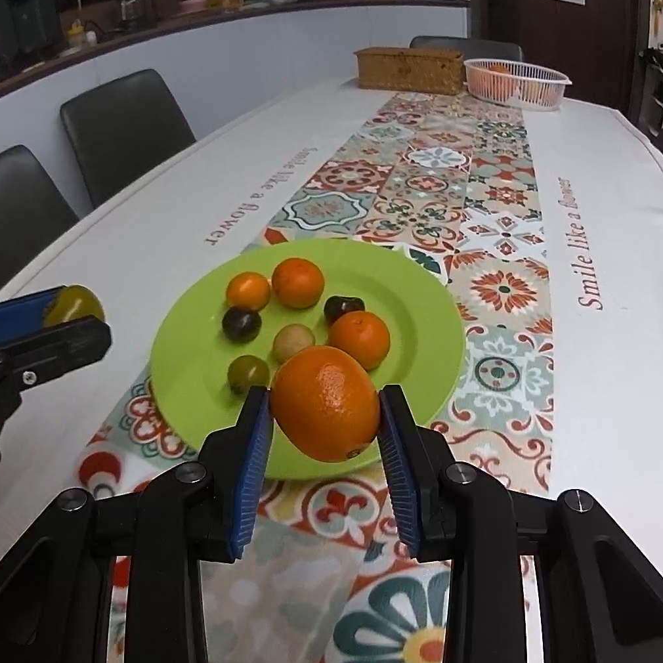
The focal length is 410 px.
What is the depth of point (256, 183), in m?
0.521
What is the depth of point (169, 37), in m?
1.090
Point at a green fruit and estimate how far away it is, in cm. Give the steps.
Location: (247, 369)
Opposite edges: (228, 381), (266, 365)
Apparent size = sqrt((266 - 228)**2 + (381 - 365)**2) = 41 px
Physical size ~ 2.6 cm
Depth = focal length * physical size / apparent size = 410 * 2.6 / 41 = 26.0 cm
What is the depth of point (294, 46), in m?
1.757
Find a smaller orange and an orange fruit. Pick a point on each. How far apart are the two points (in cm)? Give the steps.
Smaller orange: at (247, 289), depth ~ 29.8 cm
Orange fruit: at (323, 396), depth ~ 10.3 cm
Offset across the image ~ 6.3 cm
Depth offset = 29.8 - 10.3 = 19.5 cm
Distance = sqrt(offset across the image**2 + depth offset**2) = sqrt(6.3**2 + 19.5**2) = 20.5 cm
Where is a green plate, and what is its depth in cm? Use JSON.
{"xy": [192, 355], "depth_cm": 27.7}
